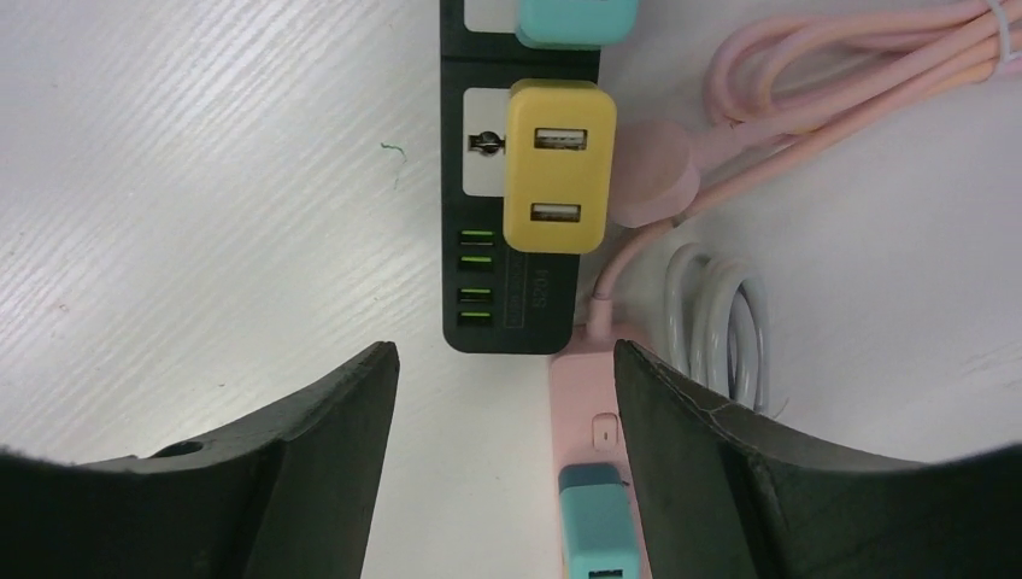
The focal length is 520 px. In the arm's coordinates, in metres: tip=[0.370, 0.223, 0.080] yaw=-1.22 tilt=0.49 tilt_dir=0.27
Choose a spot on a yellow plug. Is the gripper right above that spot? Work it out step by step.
Yellow plug: pixel (562, 113)
Going straight down, the gripper lands at: (499, 294)
Error right in the image ~ 0.014 m
Error up in the image ~ 0.065 m
Image right, in the arm's axes = (cos(yaw), sin(yaw)) = (cos(-1.22), sin(-1.22)) = (0.344, -0.939)
Image up, in the arm's axes = (-sin(yaw), cos(yaw)) = (0.939, 0.344)
Move = error right * image right + error up * image up = 0.014 * (0.344, -0.939) + 0.065 * (0.939, 0.344) = (0.066, 0.009) m
Goal = tip + move = (0.370, 0.223) + (0.066, 0.009) = (0.436, 0.232) m
Distance to move = sqrt(0.066**2 + 0.009**2) = 0.067 m
Lined up (within 0.02 m)? 0.067 >= 0.02, so no
